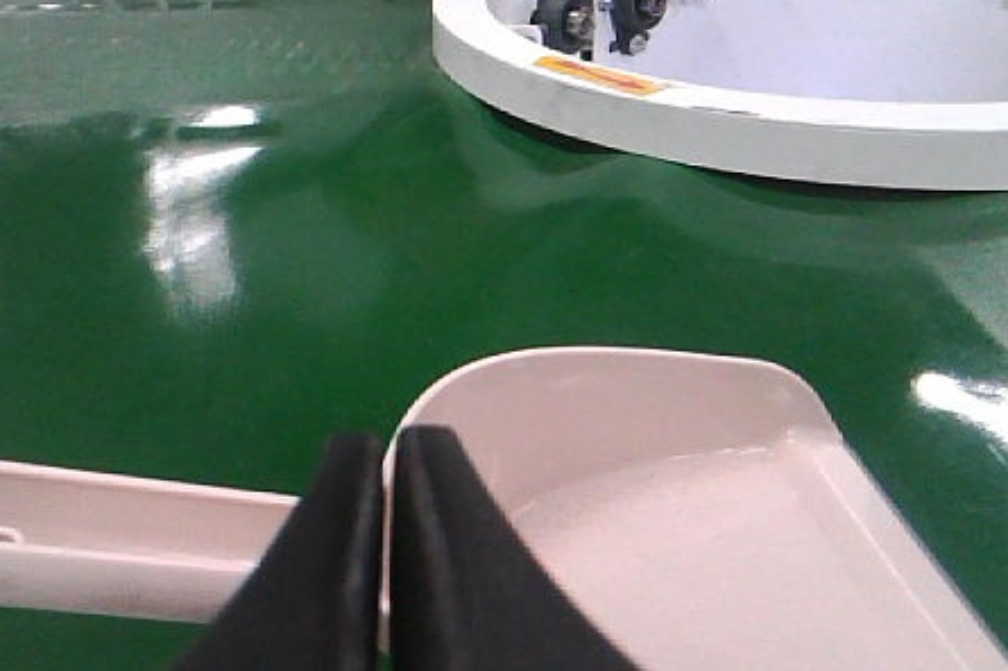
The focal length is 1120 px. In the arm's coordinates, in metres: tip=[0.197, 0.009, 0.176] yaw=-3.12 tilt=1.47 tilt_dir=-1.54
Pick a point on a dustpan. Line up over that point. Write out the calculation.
Dustpan: pixel (710, 549)
Where the gripper would land: below the image
Offset right in the image ≈ 0.090 m
Offset up in the image ≈ 0.154 m
Image right, in the arm's axes = (cos(yaw), sin(yaw)) = (cos(-3.12), sin(-3.12)) = (-1.000, -0.022)
Image up, in the arm's axes = (-sin(yaw), cos(yaw)) = (0.022, -1.000)
Move = offset right × image right + offset up × image up = 0.090 × (-1.000, -0.022) + 0.154 × (0.022, -1.000) = (-0.087, -0.156) m
New position = tip + move = (0.197, 0.009) + (-0.087, -0.156) = (0.110, -0.147) m
Distance to move = √((-0.087)² + (-0.156)²) = 0.179 m
Lined up before moving (within 0.02 m)? 0.179 ≥ 0.02, so no
